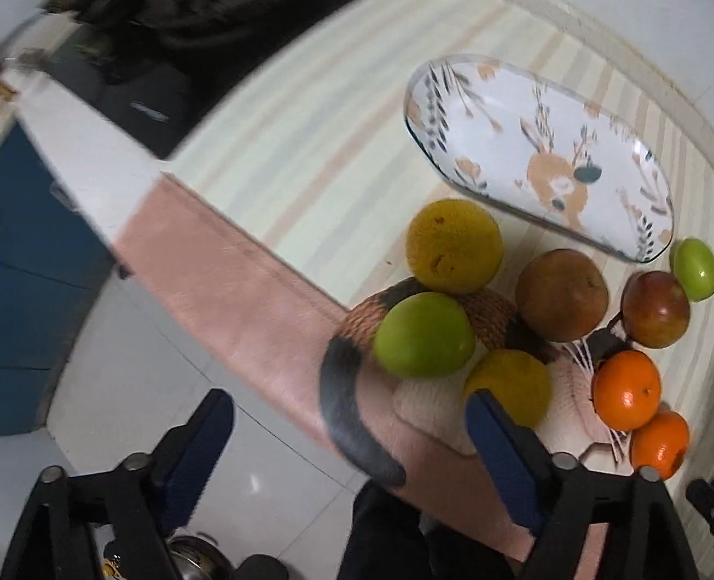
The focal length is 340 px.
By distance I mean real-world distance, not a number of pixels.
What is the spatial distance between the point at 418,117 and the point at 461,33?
0.177 m

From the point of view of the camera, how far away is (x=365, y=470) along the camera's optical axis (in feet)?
0.697

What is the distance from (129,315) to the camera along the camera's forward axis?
104.1 centimetres

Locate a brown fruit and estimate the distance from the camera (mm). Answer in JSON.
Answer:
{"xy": [562, 296], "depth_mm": 175}

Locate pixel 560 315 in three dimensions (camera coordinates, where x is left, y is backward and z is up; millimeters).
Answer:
(-125, -179, -15)

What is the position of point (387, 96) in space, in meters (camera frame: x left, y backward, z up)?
(-0.029, -0.268, 0.176)

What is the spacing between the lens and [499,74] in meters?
0.246

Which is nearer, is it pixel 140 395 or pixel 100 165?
pixel 100 165

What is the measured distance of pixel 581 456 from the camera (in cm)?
20.3

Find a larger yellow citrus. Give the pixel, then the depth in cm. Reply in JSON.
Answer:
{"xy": [454, 246], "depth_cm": 18.1}

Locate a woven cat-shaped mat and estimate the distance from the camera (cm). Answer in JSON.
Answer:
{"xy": [434, 409], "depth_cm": 21.9}

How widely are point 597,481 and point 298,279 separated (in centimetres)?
21.6

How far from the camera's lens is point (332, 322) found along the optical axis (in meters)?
0.233

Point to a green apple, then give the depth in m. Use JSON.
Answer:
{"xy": [425, 335], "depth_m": 0.182}

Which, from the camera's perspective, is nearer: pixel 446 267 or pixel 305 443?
pixel 446 267

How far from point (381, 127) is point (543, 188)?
14.4cm

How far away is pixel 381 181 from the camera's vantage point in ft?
0.824

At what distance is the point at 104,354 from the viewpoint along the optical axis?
101.8cm

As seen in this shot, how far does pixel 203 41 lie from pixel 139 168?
18.4cm

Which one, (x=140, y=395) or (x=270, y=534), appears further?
(x=140, y=395)

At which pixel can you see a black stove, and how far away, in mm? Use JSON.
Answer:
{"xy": [215, 37], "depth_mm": 290}

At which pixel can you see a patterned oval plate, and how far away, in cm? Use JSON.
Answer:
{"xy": [543, 158], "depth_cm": 24.3}

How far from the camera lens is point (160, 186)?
0.262 m
